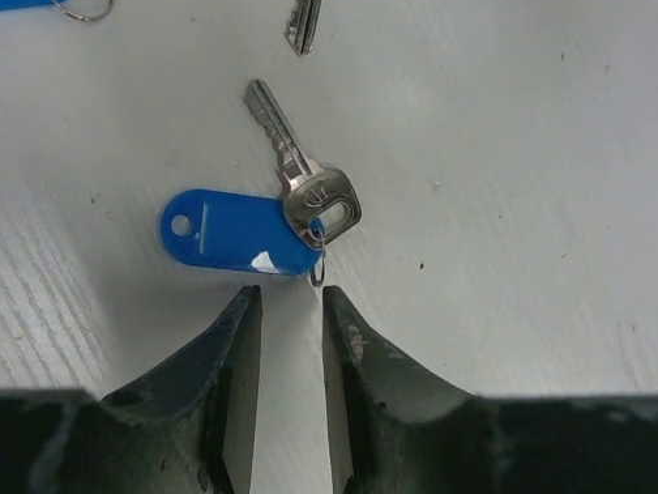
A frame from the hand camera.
The key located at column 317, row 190: which way does the blue tag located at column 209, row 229 have to move to get there, right or left? Return JSON. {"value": "right"}
Check this for me: is the blue tag narrower than 2 in? Return JSON. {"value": true}
